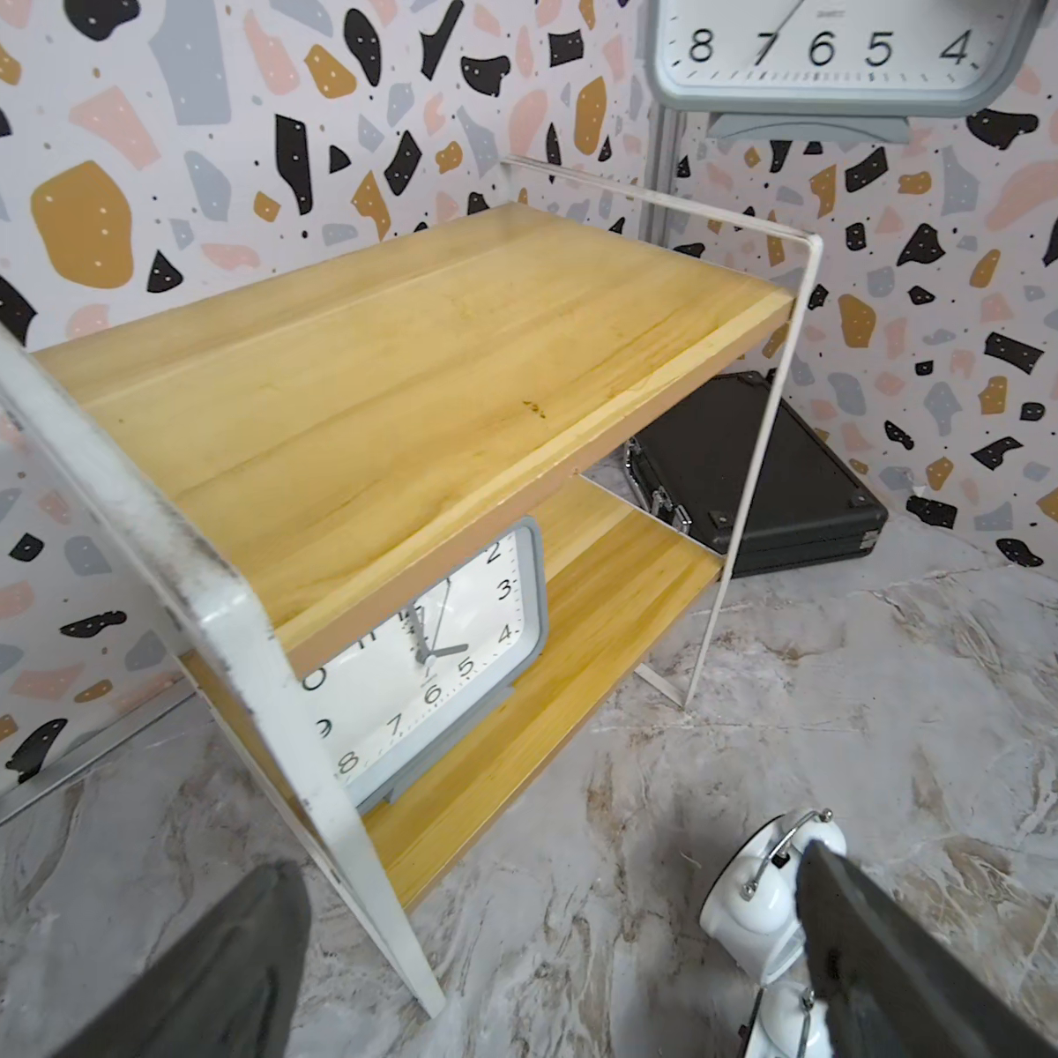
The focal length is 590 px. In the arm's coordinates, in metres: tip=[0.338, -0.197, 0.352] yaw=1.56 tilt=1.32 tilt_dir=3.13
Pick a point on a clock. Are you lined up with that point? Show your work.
Clock: pixel (877, 60)
Spot straight below the gripper: below the picture
Offset right in the picture ≈ 0.132 m
Offset up in the picture ≈ 0.268 m
Picture right, in the arm's axes = (cos(yaw), sin(yaw)) = (cos(1.56), sin(1.56)) = (0.011, 1.000)
Picture up, in the arm's axes = (-sin(yaw), cos(yaw)) = (-1.000, 0.011)
Move = offset right × picture right + offset up × picture up = 0.132 × (0.011, 1.000) + 0.268 × (-1.000, 0.011) = (-0.267, 0.135) m
New position = tip + move = (0.338, -0.197) + (-0.267, 0.135) = (0.071, -0.062) m
Length of the move = √((-0.267)² + 0.135²) = 0.299 m
Lined up (within 0.02 m)? 0.299 ≥ 0.02, so no
